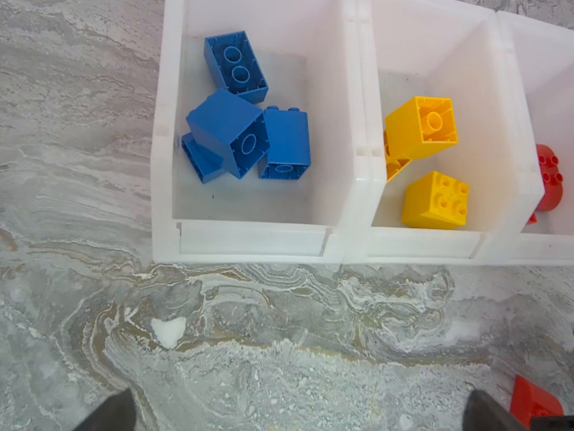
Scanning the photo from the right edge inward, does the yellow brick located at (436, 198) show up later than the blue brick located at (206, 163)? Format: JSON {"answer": "no"}
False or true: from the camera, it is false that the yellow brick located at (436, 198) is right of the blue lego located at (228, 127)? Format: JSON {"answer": "false"}
